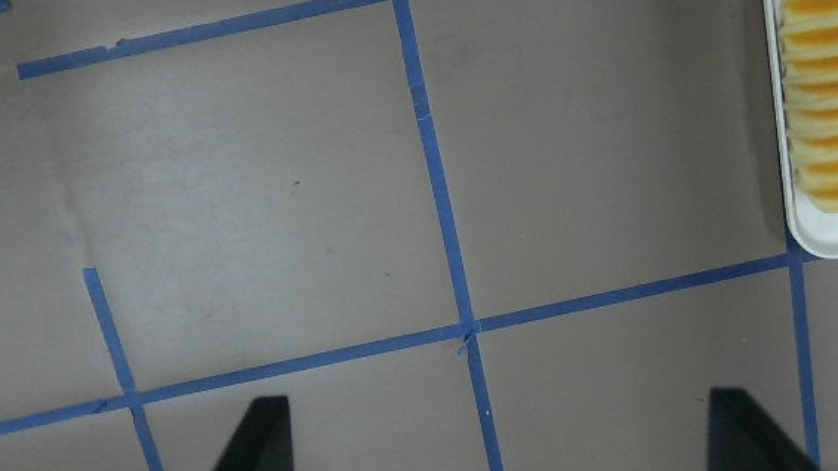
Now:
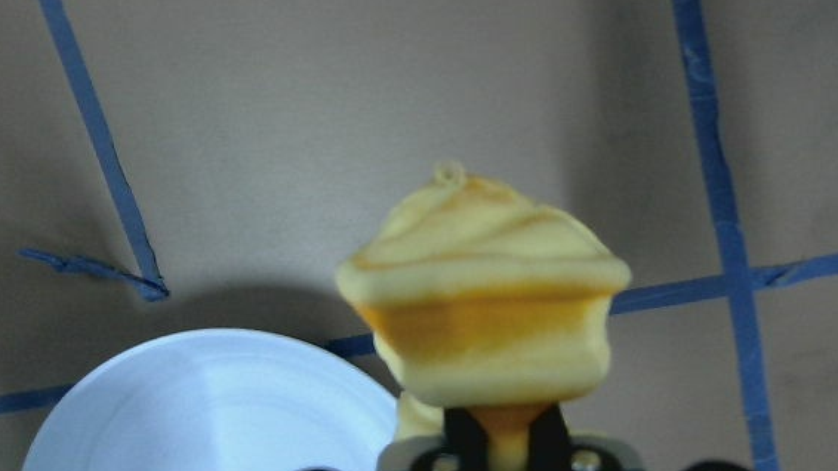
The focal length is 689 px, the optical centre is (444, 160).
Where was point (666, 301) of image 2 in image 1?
[355, 3]
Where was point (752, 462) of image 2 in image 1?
[416, 120]
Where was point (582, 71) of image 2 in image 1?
out of view
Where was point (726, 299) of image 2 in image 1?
[391, 2]
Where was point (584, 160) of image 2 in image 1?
out of view
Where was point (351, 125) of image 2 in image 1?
out of view
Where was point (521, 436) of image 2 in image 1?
on the gripper
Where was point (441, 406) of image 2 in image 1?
moved
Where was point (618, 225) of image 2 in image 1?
out of view
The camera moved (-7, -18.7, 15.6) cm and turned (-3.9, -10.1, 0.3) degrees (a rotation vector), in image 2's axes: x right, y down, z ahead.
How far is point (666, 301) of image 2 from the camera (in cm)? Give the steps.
Match in image 1: (355, 3)
Lens distortion: small
Without the rotation = (355, 3) rotated by (3.9, 10.1, -0.3) degrees = (476, -46)
Shift in y = -46 - 301 = -347 px
Pixels from centre = -46 - 160 = -206 px
Depth = (focal length * move down - pixels from centre * move ahead) / shift = (689 * (-18.7) - (-206) * 15.6) / (-347) = (-12884.3 - (-3213.6)) / (-347) = -9670.7 / (-347) = 27.9 cm
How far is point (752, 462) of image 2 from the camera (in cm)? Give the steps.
Match in image 1: (416, 120)
Lens distortion: small
Without the rotation = (416, 120) rotated by (3.9, 10.1, -0.3) degrees = (538, 72)
Shift in y = 72 - 462 = -390 px
Pixels from centre = 72 - 160 = -88 px
Depth = (focal length * move down - pixels from centre * move ahead) / shift = (689 * (-18.7) - (-88) * 15.6) / (-390) = (-12884.3 - (-1372.8)) / (-390) = -11511.5 / (-390) = 29.5 cm
